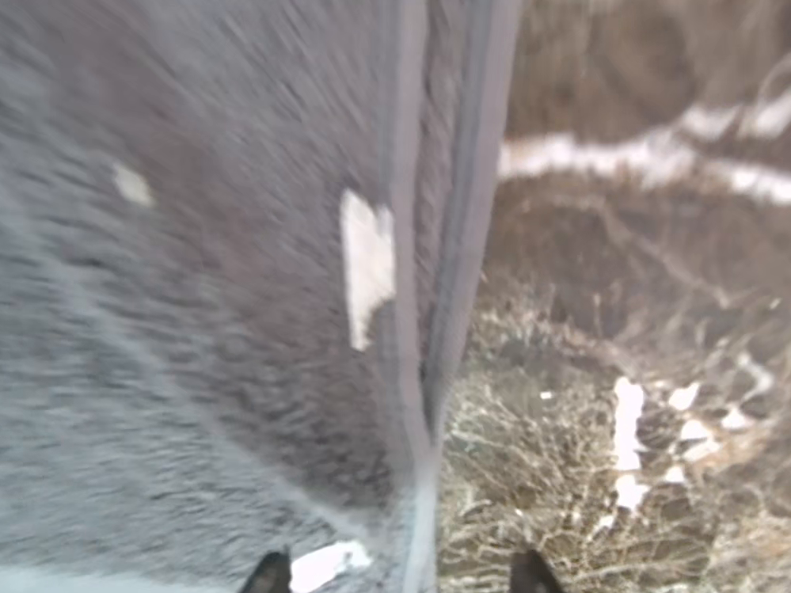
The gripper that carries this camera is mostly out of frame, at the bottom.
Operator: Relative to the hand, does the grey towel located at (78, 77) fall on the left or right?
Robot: left
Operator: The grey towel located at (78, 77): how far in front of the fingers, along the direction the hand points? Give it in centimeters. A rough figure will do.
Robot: 4 centimeters
